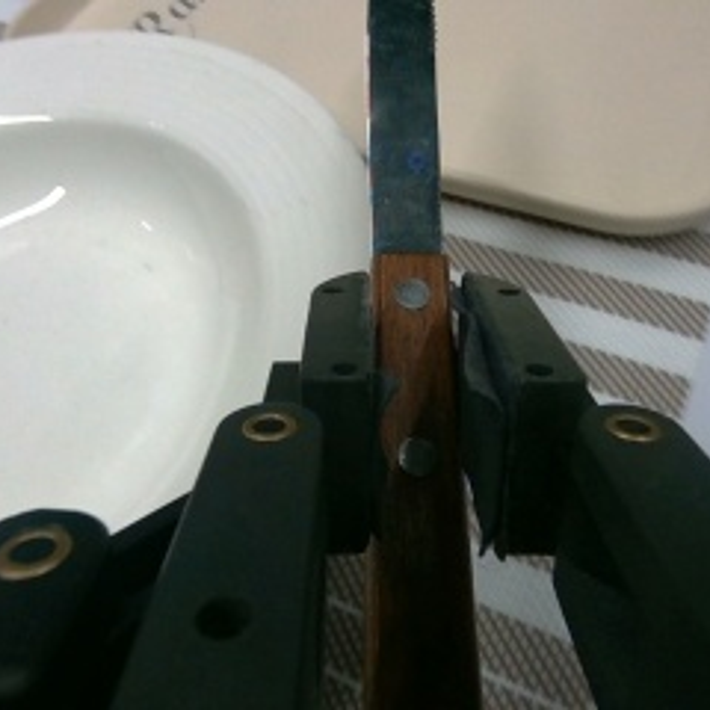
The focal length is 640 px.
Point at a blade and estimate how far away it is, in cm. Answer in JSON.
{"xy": [391, 54], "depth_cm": 12.6}
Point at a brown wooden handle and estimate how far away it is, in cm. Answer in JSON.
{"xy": [418, 613], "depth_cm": 8.5}
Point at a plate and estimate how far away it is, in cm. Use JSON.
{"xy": [51, 226], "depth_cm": 19.5}
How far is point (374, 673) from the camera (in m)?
0.083
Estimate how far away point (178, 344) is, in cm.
16.7
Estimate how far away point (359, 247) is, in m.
0.141
